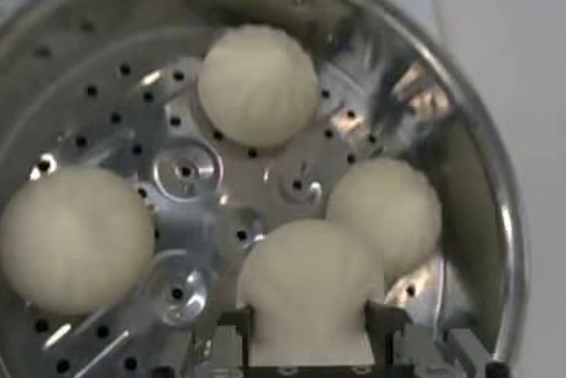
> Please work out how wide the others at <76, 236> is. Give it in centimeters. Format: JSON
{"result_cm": 7.1}
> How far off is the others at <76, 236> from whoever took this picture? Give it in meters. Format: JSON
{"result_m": 0.230}
